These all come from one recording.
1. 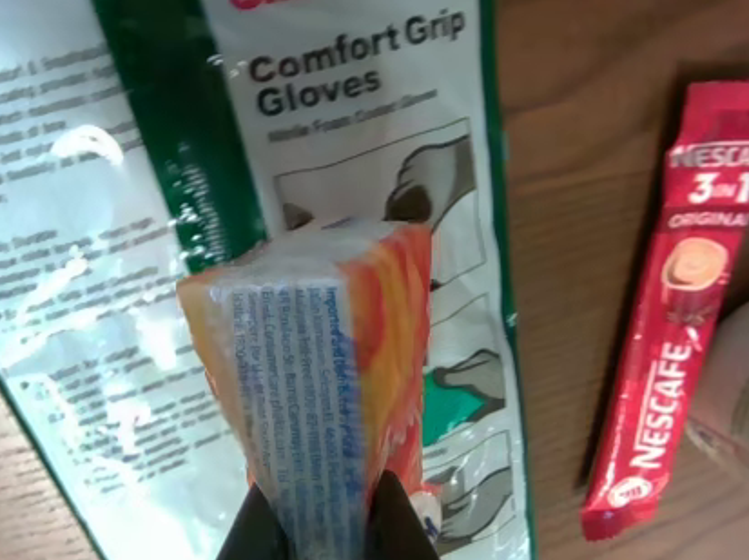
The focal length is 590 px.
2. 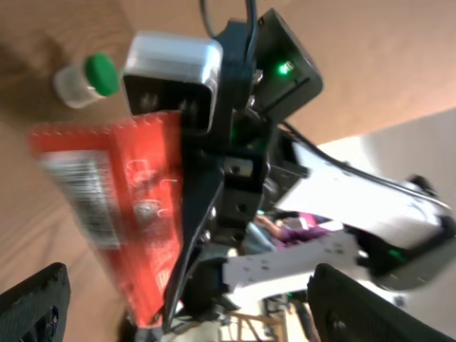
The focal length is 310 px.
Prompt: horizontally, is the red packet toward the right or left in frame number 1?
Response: right

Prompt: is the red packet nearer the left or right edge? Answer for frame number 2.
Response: left

